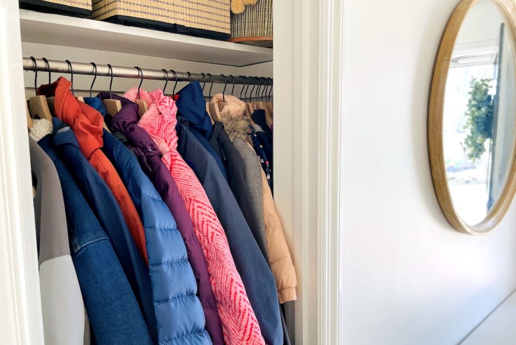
Which lies at the greater depth: the navy blue coat at pixel (107, 217) or the floral patterned garment at pixel (262, 158)?
A. the floral patterned garment
B. the navy blue coat
A.
